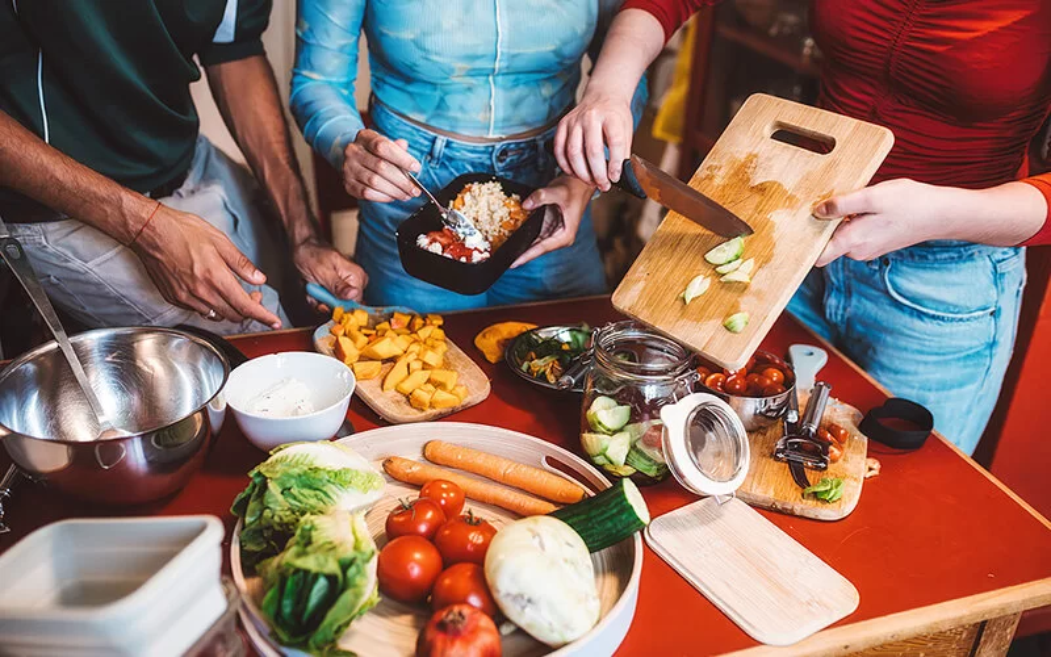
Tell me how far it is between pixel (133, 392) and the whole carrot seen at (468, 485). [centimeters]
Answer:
34.7 centimeters.
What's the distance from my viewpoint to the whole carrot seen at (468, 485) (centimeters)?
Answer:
112.1 centimeters.
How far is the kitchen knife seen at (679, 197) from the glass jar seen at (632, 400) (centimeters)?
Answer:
22.3 centimeters.
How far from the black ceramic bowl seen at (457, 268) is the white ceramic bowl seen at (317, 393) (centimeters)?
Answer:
19.5 centimeters.
